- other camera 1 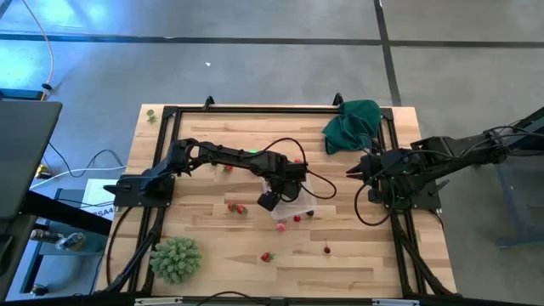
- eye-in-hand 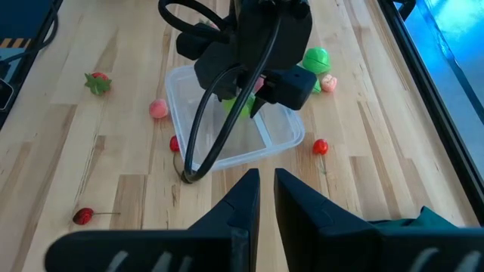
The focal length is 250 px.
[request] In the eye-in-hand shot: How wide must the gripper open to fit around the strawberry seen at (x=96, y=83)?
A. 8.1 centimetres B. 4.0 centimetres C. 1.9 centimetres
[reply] B
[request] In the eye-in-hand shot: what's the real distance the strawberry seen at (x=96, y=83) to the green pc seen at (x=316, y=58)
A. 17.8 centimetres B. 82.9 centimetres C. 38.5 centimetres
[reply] C
